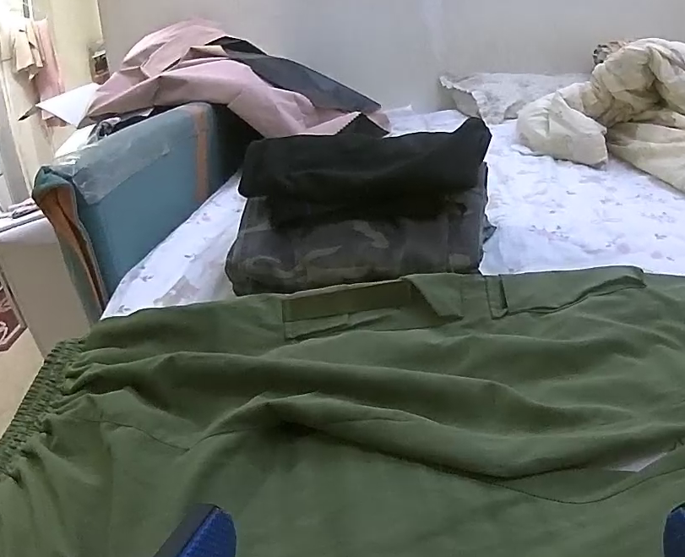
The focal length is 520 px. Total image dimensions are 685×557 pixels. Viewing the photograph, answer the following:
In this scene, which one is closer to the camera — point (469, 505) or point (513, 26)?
point (469, 505)

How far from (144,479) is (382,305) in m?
0.26

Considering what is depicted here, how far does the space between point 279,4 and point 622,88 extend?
104.9cm

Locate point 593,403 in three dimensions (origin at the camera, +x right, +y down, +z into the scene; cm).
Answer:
(17.6, 8.6, 32.9)

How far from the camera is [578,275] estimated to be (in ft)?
1.54

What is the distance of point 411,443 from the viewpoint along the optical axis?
0.32m

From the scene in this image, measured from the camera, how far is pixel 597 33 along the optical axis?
53.47 inches

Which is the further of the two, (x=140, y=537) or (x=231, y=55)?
(x=231, y=55)

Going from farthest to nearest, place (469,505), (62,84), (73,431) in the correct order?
(62,84) → (73,431) → (469,505)

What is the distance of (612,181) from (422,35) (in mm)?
914

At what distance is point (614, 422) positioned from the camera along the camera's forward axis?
30.9 cm

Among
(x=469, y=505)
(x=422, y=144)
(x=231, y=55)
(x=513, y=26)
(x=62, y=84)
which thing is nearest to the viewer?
(x=469, y=505)

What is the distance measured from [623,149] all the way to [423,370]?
73.4cm

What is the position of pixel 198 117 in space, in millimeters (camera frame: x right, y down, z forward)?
(-271, -298, 906)

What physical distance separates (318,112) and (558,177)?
50.2cm

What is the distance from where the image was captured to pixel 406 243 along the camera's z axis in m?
0.50

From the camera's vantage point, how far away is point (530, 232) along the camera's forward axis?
2.001 ft

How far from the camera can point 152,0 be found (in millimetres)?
1439

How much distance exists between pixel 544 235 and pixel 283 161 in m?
0.32

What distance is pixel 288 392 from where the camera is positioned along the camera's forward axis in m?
0.38

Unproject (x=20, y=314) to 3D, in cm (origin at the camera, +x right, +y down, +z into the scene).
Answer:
(-65.4, 4.2, 90.3)

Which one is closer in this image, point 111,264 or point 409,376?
point 409,376

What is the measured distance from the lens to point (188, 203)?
864mm
